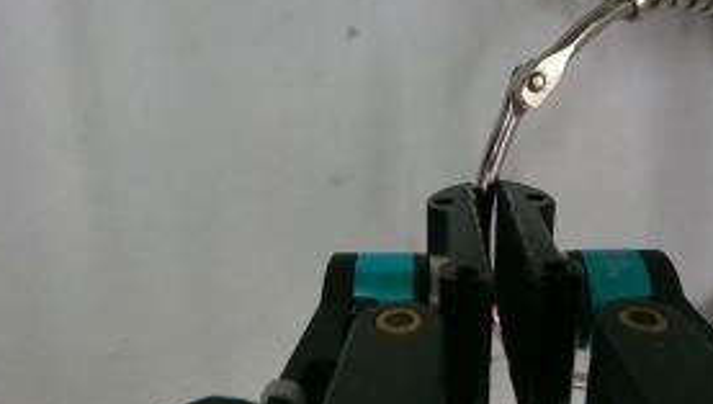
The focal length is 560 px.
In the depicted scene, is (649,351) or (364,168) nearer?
(649,351)

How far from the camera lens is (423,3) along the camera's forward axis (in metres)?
0.123

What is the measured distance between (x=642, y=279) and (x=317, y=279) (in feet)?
0.250

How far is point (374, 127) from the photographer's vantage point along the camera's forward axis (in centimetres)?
12.7

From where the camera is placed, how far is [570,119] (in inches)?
4.93

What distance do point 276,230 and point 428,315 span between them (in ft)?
0.224

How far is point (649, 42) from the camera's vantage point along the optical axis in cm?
12.2

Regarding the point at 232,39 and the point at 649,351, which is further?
the point at 232,39

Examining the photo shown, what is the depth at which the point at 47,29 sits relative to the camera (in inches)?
5.03

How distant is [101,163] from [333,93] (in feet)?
0.175

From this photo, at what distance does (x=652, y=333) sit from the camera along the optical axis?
0.061 metres

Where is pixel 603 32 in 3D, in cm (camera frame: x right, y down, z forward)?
(5.6, -3.9, 12.2)

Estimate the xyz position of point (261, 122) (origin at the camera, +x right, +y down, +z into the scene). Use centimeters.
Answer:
(-2.1, -1.8, 12.8)

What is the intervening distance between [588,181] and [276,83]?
0.246 ft

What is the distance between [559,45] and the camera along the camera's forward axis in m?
0.121

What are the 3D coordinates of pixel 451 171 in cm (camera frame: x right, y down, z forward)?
(2.2, -0.7, 12.7)

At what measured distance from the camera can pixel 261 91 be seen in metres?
0.127

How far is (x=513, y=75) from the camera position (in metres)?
0.124

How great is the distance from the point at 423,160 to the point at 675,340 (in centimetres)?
7.6

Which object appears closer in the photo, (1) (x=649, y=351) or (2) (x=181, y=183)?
(1) (x=649, y=351)

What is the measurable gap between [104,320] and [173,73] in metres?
0.059
